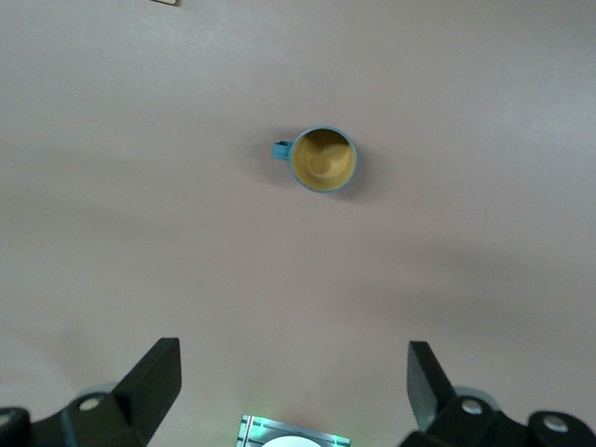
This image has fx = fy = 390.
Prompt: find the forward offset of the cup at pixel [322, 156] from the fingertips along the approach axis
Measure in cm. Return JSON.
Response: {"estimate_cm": 41.6}

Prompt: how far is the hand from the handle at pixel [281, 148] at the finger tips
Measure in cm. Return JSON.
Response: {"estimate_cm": 35.0}

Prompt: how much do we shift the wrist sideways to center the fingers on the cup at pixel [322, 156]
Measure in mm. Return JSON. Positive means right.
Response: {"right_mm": 13}

